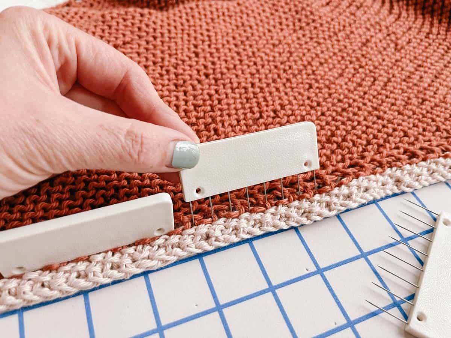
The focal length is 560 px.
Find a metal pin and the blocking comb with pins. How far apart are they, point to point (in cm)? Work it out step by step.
Metal pin: at (388, 312), depth ≈ 25.9 cm
Blocking comb with pins: at (251, 162), depth ≈ 27.4 cm
Difference in the image plane ≈ 9.3 cm
Depth difference = 27.4 - 25.9 = 1.5 cm
Total distance = √(difference in the image plane² + depth difference²) = √(9.3² + 1.5²) = 9.4 cm
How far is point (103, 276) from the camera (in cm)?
25.9
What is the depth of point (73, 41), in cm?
27.9
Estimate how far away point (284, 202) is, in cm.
28.6
